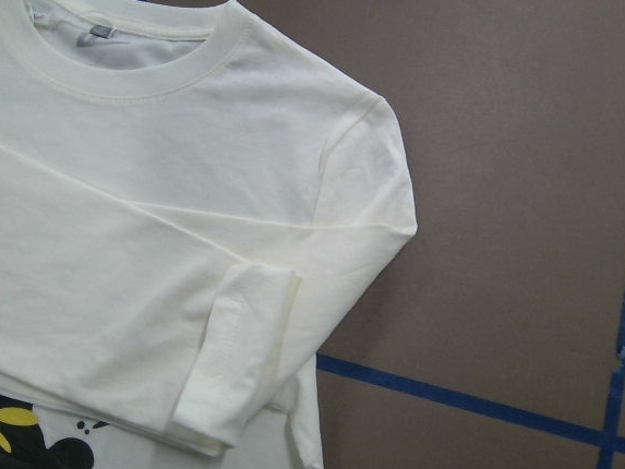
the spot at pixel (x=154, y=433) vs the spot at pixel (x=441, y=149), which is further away The spot at pixel (x=441, y=149), it's more distant.
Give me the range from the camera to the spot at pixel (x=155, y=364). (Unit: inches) 12.9 inches.
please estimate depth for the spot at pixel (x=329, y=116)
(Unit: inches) I'd estimate 14.6 inches.
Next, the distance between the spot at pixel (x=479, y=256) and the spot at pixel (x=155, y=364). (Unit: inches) 9.1 inches or so.
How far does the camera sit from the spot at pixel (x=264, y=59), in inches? That's 14.8 inches.
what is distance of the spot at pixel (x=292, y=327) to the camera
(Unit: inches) Roughly 12.8 inches.
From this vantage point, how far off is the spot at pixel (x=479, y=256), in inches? It's roughly 13.9 inches from the lens.
